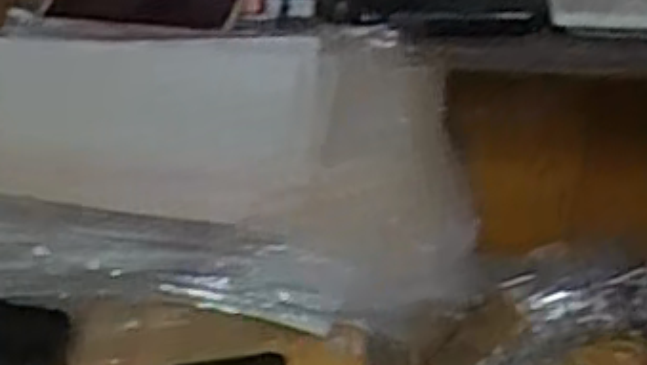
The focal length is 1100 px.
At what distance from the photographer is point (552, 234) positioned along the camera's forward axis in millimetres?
1111

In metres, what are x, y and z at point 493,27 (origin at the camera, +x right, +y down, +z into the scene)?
(0.126, -0.115, 0.856)

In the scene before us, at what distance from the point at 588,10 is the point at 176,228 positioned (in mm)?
399

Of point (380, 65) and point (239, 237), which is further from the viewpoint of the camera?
point (380, 65)

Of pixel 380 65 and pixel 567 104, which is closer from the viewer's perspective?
pixel 380 65

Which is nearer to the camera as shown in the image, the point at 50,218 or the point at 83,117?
the point at 50,218

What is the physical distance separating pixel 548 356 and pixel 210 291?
0.407m

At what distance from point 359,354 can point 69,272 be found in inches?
7.31

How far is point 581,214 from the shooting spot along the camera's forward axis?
3.626 feet

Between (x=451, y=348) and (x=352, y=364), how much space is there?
0.961 ft

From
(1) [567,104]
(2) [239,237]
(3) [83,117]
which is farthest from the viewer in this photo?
(1) [567,104]

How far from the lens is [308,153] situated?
72.6cm

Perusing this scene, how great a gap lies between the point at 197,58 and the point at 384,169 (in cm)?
17.2

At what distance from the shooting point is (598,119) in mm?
1080

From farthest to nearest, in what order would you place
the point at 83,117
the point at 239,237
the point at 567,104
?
the point at 567,104
the point at 83,117
the point at 239,237

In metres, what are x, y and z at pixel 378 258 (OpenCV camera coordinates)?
(0.032, 0.045, 0.656)

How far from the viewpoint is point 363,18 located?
0.861 metres

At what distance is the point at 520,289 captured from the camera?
1032 mm

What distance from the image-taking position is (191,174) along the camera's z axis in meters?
0.706

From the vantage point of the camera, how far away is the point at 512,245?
3.639ft

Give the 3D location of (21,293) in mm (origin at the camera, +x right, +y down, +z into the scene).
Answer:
(-187, 68, 668)

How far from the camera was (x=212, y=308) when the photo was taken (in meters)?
0.676

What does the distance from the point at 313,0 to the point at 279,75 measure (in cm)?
16.9
